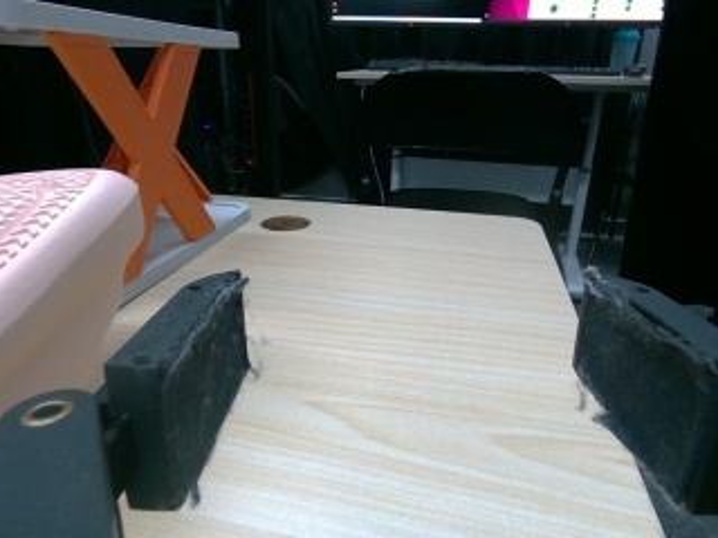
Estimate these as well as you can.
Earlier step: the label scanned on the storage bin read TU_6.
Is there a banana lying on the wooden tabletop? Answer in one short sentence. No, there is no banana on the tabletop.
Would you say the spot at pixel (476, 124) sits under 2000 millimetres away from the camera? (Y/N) Y
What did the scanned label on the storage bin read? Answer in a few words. It read TU_6.
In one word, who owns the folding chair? Unknown
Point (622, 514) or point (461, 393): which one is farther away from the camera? Point (461, 393)
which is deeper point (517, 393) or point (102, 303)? Point (517, 393)
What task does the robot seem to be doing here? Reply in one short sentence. The task isn't clear, as the open gripper is just over a mostly bare table with nothing held.
